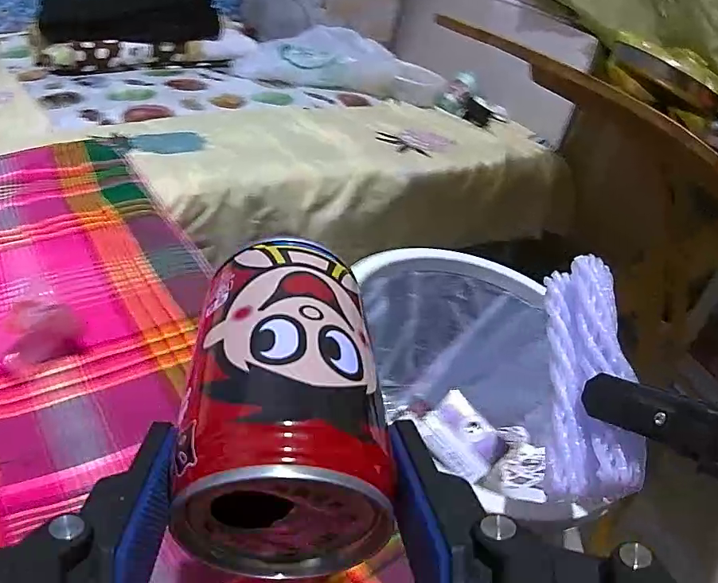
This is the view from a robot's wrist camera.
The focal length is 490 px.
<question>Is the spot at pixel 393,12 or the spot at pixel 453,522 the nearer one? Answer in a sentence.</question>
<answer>The spot at pixel 453,522 is the nearer one.</answer>
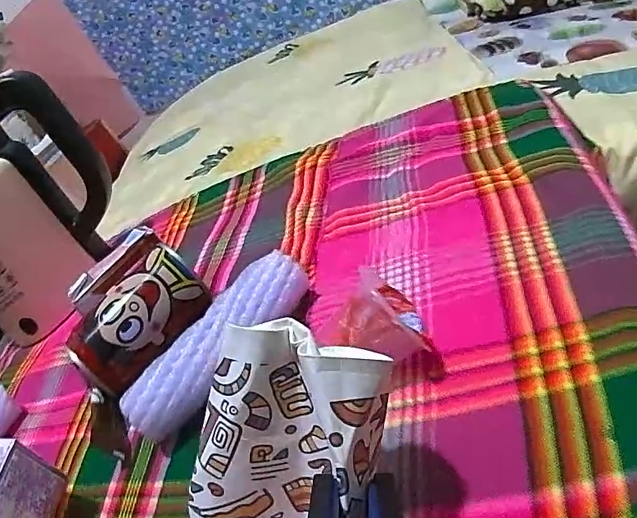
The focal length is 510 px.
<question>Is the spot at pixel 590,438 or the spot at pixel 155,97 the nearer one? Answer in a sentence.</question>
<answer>The spot at pixel 590,438 is the nearer one.</answer>
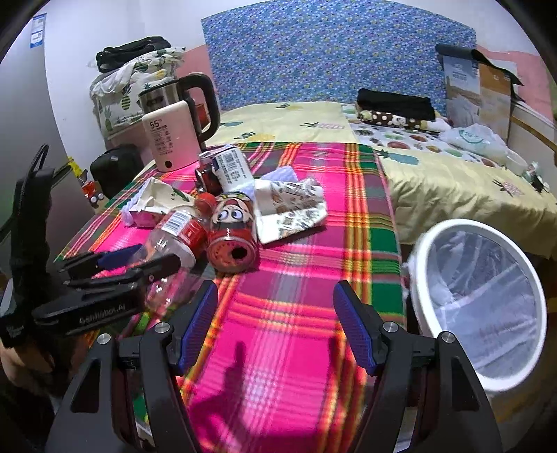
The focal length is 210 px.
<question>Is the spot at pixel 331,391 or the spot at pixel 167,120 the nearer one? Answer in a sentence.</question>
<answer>The spot at pixel 331,391 is the nearer one.</answer>
